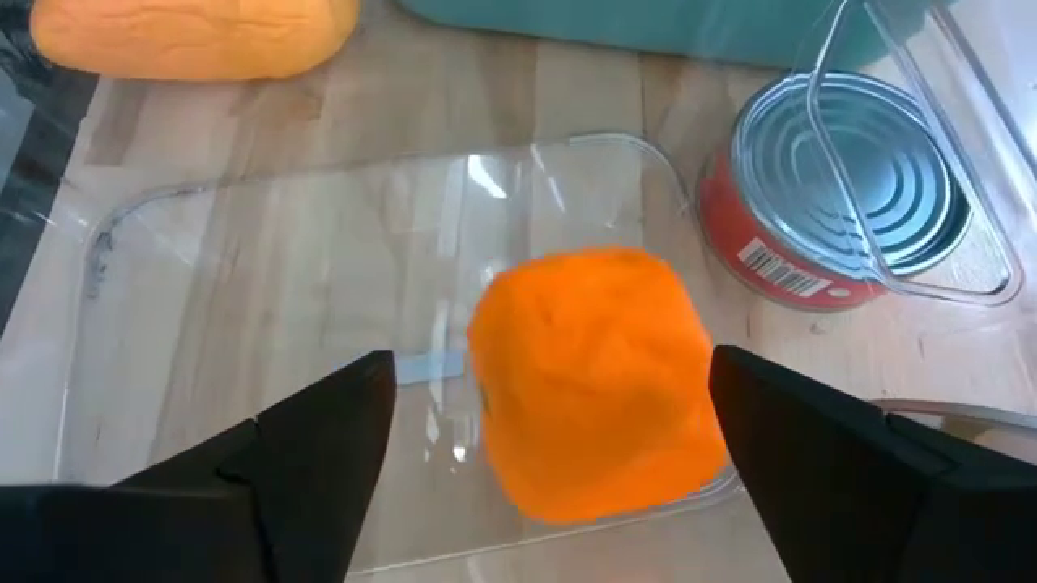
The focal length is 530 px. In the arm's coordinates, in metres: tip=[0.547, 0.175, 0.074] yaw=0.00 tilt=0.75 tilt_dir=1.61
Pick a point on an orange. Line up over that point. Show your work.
Orange: pixel (598, 381)
Spot straight below the gripper: (561, 398)
Error right in the picture ≈ 0.009 m
Error up in the picture ≈ 0.004 m
Picture right, in the arm's axes = (cos(yaw), sin(yaw)) = (cos(0.00), sin(0.00)) = (1.000, 0.000)
Picture up, in the arm's axes = (-sin(yaw), cos(yaw)) = (0.000, 1.000)
Move = error right × picture right + error up × picture up = 0.009 × (1.000, 0.000) + 0.004 × (0.000, 1.000) = (0.009, 0.004) m
Goal = tip + move = (0.547, 0.175) + (0.009, 0.004) = (0.556, 0.179) m
Length of the move = √(0.009² + 0.004²) = 0.010 m
Already lined up (within 0.02 m)? 0.010 < 0.02, so yes
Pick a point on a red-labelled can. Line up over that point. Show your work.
Red-labelled can: pixel (778, 178)
Spot straight below the gripper: (561, 398)
Error right in the picture ≈ 0.082 m
Error up in the picture ≈ 0.086 m
Picture right, in the arm's axes = (cos(yaw), sin(yaw)) = (cos(0.00), sin(0.00)) = (1.000, 0.000)
Picture up, in the arm's axes = (-sin(yaw), cos(yaw)) = (0.000, 1.000)
Move = error right × picture right + error up × picture up = 0.082 × (1.000, 0.000) + 0.086 × (0.000, 1.000) = (0.082, 0.086) m
Goal = tip + move = (0.547, 0.175) + (0.082, 0.086) = (0.629, 0.261) m
Length of the move = √(0.082² + 0.086²) = 0.119 m
Already lined up (within 0.02 m)? 0.119 ≥ 0.02, so no
